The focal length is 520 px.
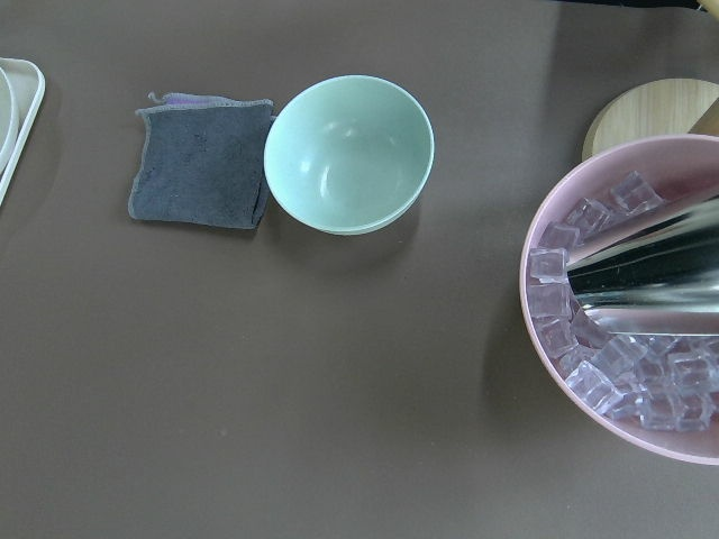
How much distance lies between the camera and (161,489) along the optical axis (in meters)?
0.411

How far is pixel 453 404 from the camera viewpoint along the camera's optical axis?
396 mm

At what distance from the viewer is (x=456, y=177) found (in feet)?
1.455

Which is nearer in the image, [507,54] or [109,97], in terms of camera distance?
[507,54]

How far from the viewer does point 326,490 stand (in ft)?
1.288

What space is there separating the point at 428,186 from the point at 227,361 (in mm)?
224

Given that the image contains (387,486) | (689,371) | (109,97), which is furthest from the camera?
(109,97)

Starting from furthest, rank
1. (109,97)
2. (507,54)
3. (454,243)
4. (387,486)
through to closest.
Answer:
(109,97)
(507,54)
(454,243)
(387,486)

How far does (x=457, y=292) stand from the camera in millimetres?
418

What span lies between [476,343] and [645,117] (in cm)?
23.0

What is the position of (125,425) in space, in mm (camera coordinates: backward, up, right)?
(-429, -130, -195)

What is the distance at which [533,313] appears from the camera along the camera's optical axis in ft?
1.101

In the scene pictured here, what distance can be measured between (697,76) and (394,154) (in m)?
0.264

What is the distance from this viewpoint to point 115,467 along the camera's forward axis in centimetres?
42.0

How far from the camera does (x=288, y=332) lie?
0.429 meters

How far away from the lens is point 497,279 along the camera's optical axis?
41.6 centimetres

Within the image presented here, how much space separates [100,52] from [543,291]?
49.8 cm

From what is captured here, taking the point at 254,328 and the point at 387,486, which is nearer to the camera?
the point at 387,486

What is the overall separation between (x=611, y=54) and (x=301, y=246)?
1.045ft

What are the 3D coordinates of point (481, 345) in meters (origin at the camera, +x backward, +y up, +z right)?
(-0.404, -0.060, 0.094)

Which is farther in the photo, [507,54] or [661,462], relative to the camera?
[507,54]

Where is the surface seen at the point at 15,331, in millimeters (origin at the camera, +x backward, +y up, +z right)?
(-466, -58, -311)

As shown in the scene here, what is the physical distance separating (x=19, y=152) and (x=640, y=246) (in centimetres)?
54.9
